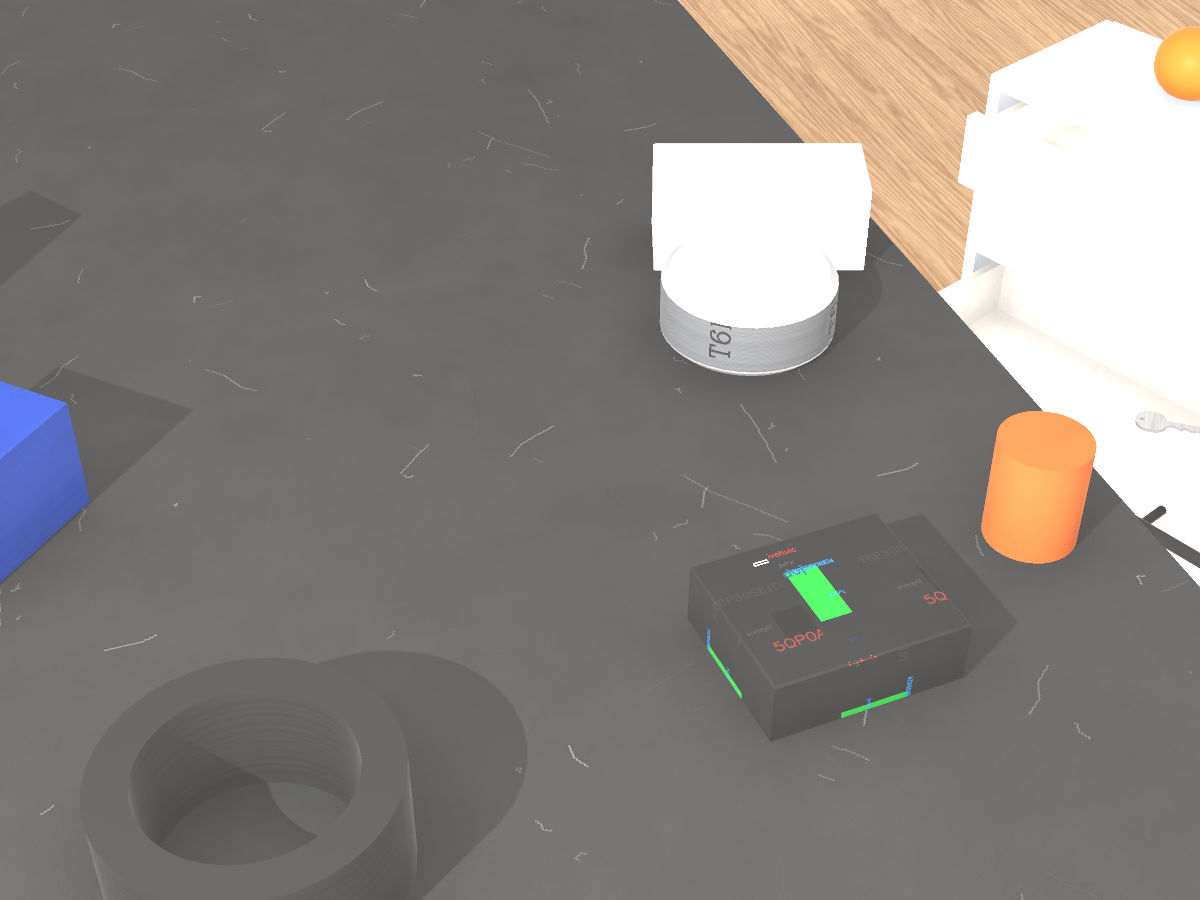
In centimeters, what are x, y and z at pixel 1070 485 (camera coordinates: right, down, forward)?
(18.9, 1.4, 71.6)

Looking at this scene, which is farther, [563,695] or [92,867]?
[563,695]

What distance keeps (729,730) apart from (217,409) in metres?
0.301

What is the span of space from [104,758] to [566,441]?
11.03 inches

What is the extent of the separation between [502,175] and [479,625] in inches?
14.13

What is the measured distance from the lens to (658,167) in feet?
2.956

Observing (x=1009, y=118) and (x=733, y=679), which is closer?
(x=733, y=679)

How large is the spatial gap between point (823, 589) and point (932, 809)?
9.5 cm

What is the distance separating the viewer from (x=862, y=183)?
2.914ft

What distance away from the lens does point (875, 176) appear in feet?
7.550

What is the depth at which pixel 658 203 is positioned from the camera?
890mm

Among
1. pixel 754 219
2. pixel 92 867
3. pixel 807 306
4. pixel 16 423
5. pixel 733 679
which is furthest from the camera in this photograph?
pixel 754 219

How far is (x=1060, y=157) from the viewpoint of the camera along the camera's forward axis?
4.917ft

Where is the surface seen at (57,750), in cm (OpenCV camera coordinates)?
(-20.0, 11.1, 66.0)

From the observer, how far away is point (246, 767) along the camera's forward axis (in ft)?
2.103

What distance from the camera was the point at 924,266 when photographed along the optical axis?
2.133 m

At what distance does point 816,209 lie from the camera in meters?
0.892
